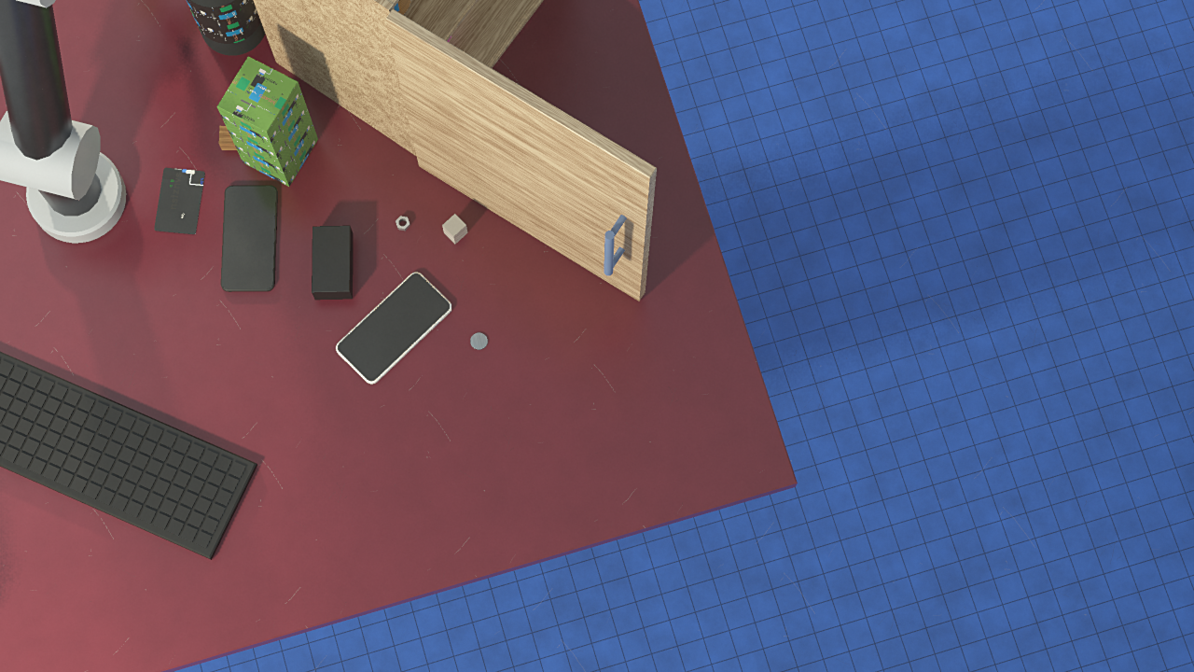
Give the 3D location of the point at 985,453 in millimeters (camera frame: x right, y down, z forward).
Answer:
(638, 192, 3467)

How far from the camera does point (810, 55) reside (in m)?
3.647

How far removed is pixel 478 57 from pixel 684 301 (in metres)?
0.423

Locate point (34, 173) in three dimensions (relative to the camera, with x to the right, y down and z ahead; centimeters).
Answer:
(-67.1, -19.4, 251.8)

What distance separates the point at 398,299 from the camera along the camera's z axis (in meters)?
2.679

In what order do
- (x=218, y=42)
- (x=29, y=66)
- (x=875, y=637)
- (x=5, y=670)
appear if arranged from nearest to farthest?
(x=29, y=66), (x=5, y=670), (x=218, y=42), (x=875, y=637)

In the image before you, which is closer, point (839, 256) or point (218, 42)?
point (218, 42)

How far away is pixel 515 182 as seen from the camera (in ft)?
8.324

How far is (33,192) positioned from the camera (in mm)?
2685

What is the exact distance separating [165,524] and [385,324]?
0.368 m

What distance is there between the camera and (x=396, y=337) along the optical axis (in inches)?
104.95

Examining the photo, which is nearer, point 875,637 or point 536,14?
point 536,14

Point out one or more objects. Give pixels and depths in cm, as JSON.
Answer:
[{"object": "coin", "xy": [478, 341], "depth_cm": 267.1}]

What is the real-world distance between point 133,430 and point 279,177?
1.219ft

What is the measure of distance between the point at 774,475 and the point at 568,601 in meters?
0.854

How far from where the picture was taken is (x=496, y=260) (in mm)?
2701

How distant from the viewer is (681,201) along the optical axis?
8.934 feet

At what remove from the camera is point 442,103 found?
2.425 metres
